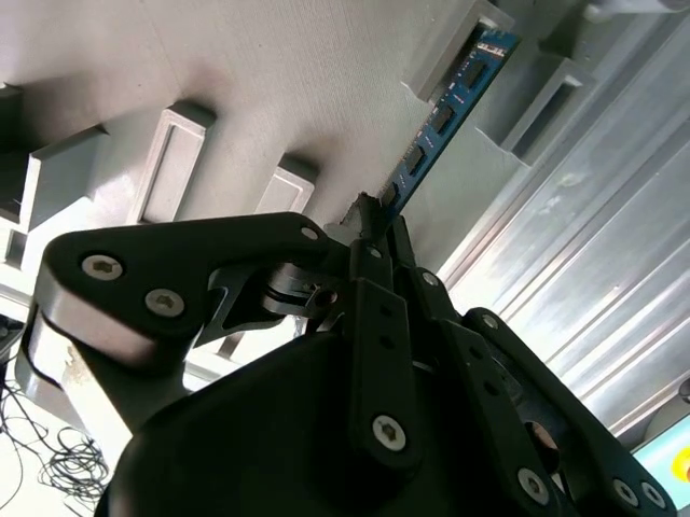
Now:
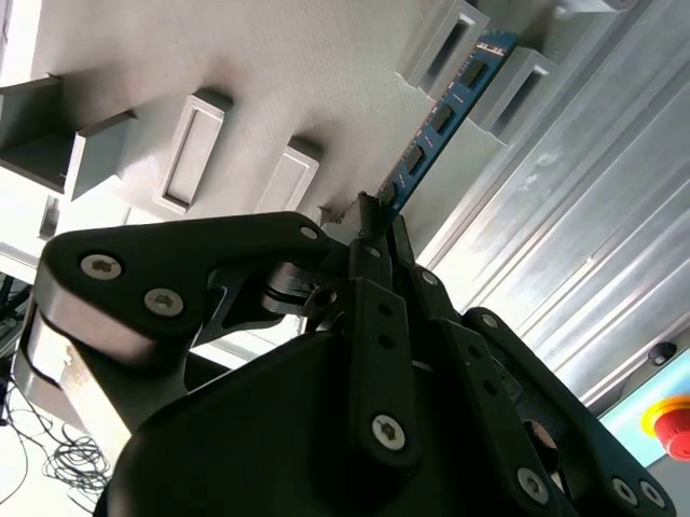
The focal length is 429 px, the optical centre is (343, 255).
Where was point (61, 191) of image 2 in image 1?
[17, 220]
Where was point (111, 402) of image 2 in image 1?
on the gripper
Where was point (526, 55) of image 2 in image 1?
[557, 63]
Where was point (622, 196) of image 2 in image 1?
[655, 220]
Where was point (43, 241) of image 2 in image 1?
[10, 267]
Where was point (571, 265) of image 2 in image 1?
[596, 294]
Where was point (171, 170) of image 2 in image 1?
[147, 193]
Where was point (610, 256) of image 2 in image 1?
[639, 285]
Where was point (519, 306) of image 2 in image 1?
[538, 336]
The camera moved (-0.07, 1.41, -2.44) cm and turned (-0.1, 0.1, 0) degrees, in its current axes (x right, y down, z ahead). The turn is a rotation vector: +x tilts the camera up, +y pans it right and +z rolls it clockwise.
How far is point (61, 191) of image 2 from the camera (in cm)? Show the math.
In image 1: (17, 220)
Lens distortion: small
With the camera's turn undone = (17, 220) rotated by (0.1, -0.1, 0) degrees = (16, 219)
Shift in x = 16 − 61 = -45 px
Pixels from centre = 16 − 343 = -327 px
Depth = (focal length × move right − pixels from centre × move ahead) / shift = (429 × (-0.07) − (-327) × (-2.44)) / (-45) = (-30.03 − 797.88) / (-45) = -827.91 / (-45) = 18.4 cm
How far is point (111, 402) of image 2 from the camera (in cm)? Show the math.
In image 1: it moves with the camera, so can't triangulate
Depth ≈ 6.7 cm
